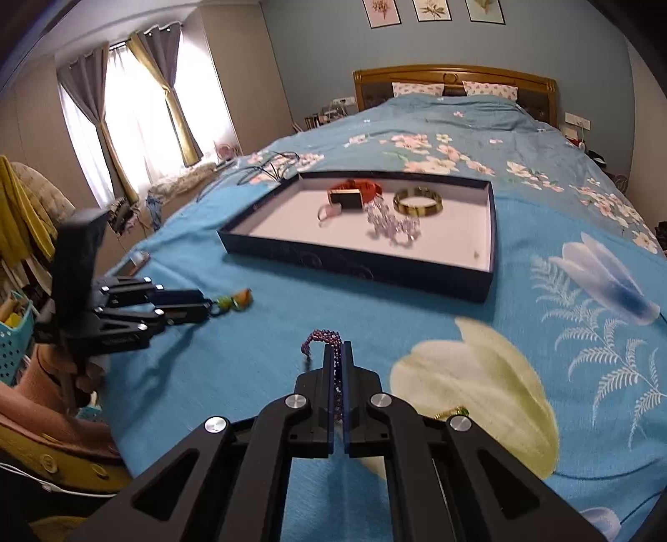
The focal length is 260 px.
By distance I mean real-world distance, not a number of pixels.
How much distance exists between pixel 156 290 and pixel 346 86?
8.715 ft

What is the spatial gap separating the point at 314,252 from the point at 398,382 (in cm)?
13.3

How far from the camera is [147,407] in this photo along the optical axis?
0.517 feet

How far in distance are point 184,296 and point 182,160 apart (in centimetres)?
262.1

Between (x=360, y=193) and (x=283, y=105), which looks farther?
(x=283, y=105)

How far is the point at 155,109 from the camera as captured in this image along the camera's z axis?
4.996ft

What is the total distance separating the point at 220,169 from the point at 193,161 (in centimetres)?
35.2

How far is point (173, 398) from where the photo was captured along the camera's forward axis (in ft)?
0.536

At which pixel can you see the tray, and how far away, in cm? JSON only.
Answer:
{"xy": [359, 267], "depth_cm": 21.2}

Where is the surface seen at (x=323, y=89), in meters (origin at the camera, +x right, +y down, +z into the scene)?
(-0.117, -2.075, 2.068)

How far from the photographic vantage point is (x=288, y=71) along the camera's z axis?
6.718 feet

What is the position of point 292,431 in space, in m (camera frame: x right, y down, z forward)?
(-0.013, 0.043, 0.068)

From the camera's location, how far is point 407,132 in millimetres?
755

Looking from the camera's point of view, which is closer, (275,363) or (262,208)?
(275,363)

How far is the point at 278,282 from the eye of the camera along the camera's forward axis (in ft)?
0.788

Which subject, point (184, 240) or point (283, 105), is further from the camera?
point (283, 105)

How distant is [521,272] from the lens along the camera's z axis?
0.185 metres

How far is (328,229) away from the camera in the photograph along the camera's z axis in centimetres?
29.2
